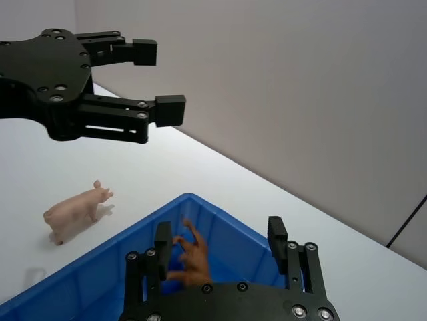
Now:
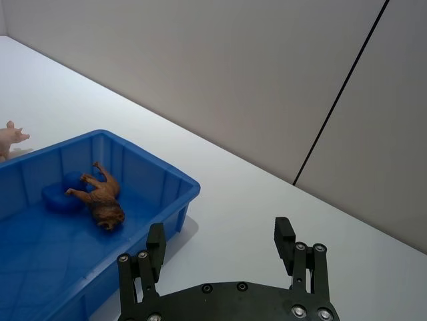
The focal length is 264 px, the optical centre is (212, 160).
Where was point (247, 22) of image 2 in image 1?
[341, 70]
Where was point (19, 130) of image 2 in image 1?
[106, 191]
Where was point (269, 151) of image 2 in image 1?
[359, 208]
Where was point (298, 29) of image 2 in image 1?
[408, 80]
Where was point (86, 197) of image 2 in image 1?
[181, 277]
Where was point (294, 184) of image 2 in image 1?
[388, 246]
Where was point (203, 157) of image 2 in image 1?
[282, 212]
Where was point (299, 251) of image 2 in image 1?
on the gripper
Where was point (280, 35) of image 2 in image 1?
[383, 85]
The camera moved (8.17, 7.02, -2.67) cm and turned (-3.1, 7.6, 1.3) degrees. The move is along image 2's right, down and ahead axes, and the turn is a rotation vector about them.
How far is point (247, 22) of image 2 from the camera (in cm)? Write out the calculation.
In image 1: (341, 70)
Lens distortion: small
With the camera's turn undone = (341, 70) rotated by (3.1, -7.6, -1.3) degrees = (300, 57)
Disparity in x = 300 − 247 = 53 px
Pixels from centre = 300 − 212 = 88 px
Depth = (focal length × move right − pixels from centre × move ahead) ÷ disparity = (264 × 8.17 − 88 × (-2.67)) ÷ 53 = (2156.88 − (-234.96)) ÷ 53 = 2391.84 ÷ 53 = 45.1 cm
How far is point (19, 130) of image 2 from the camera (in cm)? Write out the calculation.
In image 1: (106, 191)
Lens distortion: small
With the camera's turn undone = (106, 191) rotated by (3.1, -7.6, -1.3) degrees = (64, 181)
Disparity in y = 181 − 130 = 51 px
Pixels from centre = 181 − 160 = 21 px
Depth = (focal length × move down − pixels from centre × move ahead) ÷ disparity = (264 × 7.02 − 21 × (-2.67)) ÷ 51 = (1853.28 − (-56.07)) ÷ 51 = 1909.35 ÷ 51 = 37.4 cm
